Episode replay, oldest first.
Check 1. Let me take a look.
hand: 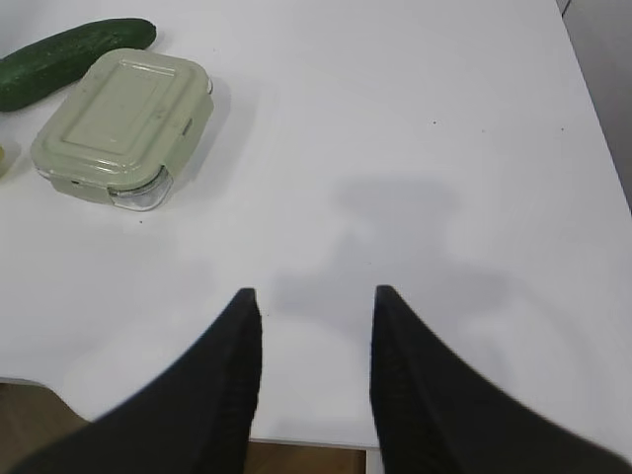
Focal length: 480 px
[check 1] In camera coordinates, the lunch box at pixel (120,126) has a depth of 369 mm.
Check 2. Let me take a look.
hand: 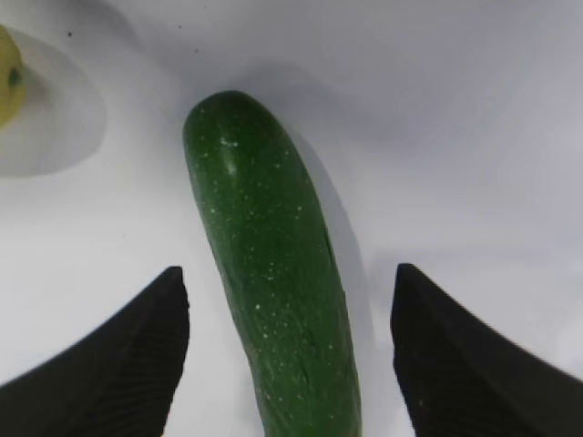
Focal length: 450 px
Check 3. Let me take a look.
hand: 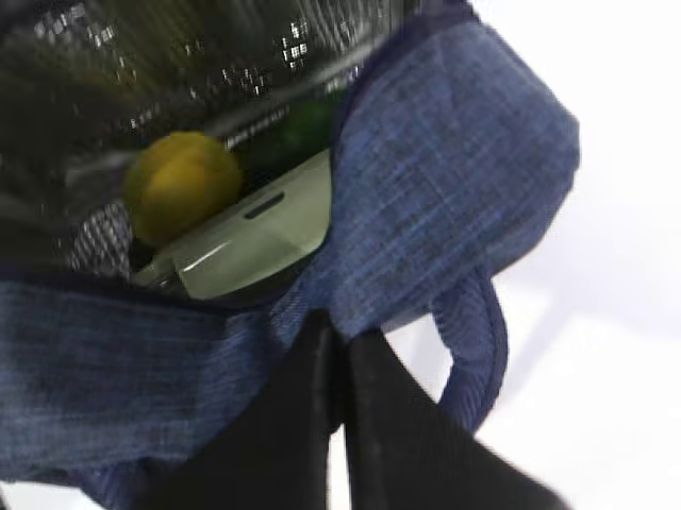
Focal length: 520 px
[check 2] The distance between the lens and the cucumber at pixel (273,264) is 144 mm.
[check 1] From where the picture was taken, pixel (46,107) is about 456 mm away.
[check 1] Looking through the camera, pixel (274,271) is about 375 mm away.
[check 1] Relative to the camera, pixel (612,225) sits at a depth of 411 mm.
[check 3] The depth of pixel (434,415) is 77 mm.
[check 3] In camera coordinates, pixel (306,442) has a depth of 69 mm.
